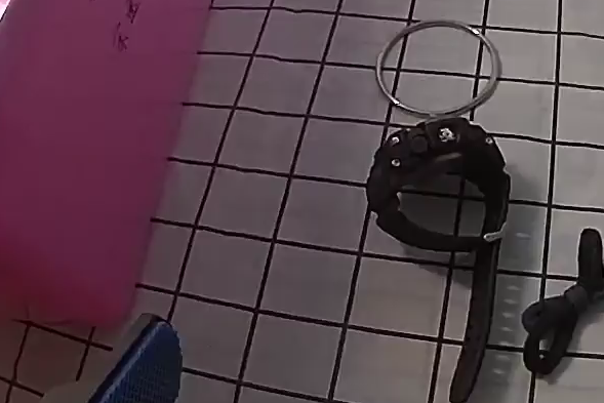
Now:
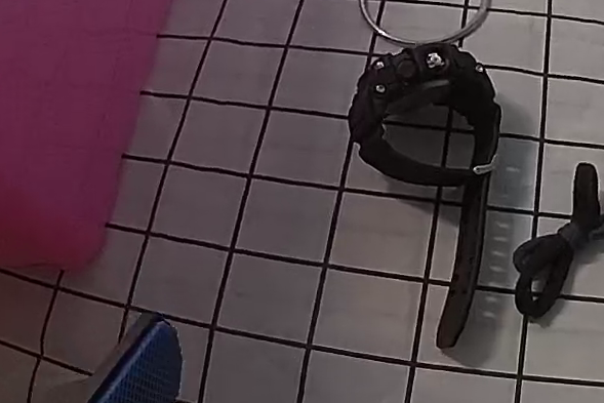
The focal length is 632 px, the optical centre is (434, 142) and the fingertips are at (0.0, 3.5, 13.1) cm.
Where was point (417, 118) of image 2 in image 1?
[432, 186]
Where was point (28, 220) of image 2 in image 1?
[64, 284]
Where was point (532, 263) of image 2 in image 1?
[540, 323]
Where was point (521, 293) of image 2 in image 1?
[529, 351]
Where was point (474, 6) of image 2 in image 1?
[485, 76]
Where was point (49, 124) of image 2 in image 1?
[83, 194]
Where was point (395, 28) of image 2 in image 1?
[409, 98]
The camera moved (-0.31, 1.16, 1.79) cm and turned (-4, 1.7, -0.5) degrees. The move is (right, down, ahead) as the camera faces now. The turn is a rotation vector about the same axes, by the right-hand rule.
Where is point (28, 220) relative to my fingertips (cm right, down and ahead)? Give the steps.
Same point in image 1: (64, 284)
Lens distortion: too large to triangulate
Depth by eye ≈ 22.0 cm
Right of the camera ≈ -16.7 cm
Down from the camera ≈ 3.2 cm
From the fingertips = (right, down, depth) - fingertips = (-16.7, 3.2, 22.0) - (0.0, 3.5, 13.1) = (-16.7, -0.3, 8.9) cm
If I closed now, would that point be between the fingertips? no
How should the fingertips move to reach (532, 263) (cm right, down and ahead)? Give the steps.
Same point in image 1: (540, 323)
Lens distortion: too large to triangulate
Depth by eye ≈ 27.6 cm
Right of the camera ≈ 4.4 cm
Down from the camera ≈ 5.4 cm
From the fingertips = (right, down, depth) - fingertips = (4.4, 5.4, 27.6) - (0.0, 3.5, 13.1) = (4.4, 1.9, 14.5) cm
If I closed now, would that point be between the fingertips? no
